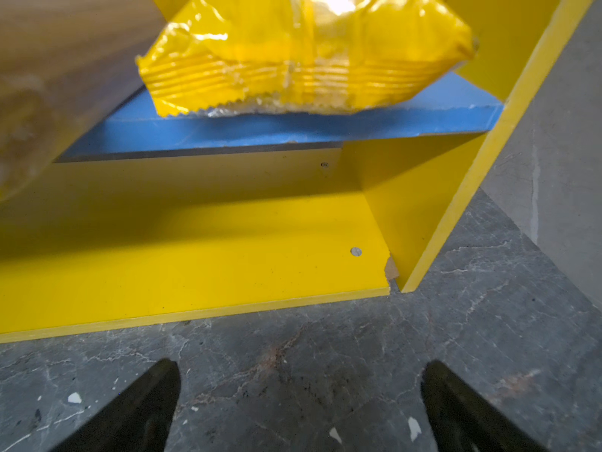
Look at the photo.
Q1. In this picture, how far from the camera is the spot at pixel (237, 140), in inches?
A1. Approximately 4.0 inches.

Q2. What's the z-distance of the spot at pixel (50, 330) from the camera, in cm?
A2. Approximately 17.8 centimetres.

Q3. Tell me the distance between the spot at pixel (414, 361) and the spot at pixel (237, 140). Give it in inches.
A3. Approximately 6.9 inches.

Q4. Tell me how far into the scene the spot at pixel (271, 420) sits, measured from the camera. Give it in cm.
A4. Approximately 15.2 centimetres.

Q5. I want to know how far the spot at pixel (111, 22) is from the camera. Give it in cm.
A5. Approximately 9.4 centimetres.

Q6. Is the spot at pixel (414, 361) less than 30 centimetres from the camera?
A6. Yes.

